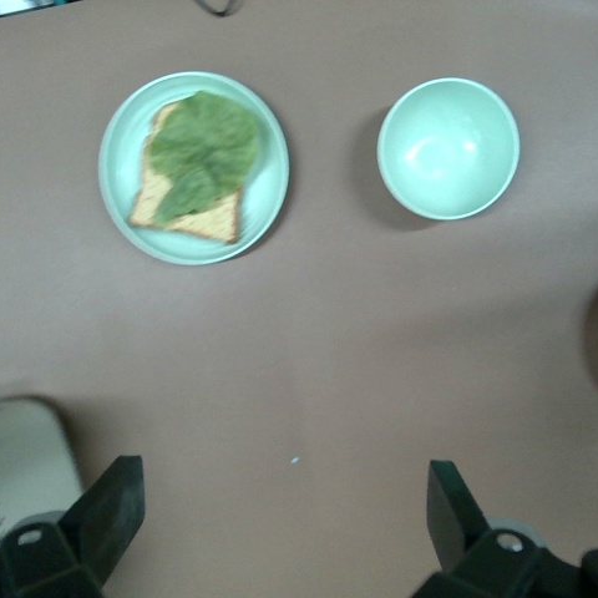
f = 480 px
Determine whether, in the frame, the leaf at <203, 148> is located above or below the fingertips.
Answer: The leaf at <203, 148> appears above the fingertips in the frame.
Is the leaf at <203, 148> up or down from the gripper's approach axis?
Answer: In the tool frame, the vertical direction toward the leaf at <203, 148> is up.
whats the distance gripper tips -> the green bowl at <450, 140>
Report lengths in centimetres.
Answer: Estimated at 44.2 cm.
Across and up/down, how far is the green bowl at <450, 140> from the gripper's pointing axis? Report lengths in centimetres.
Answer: Move the gripper 15.0 cm to the right and 20.4 cm up.
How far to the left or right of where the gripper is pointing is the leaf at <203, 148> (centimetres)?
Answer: 10.8 cm to the left.
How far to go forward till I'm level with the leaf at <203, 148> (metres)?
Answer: That'd be 0.354 m.
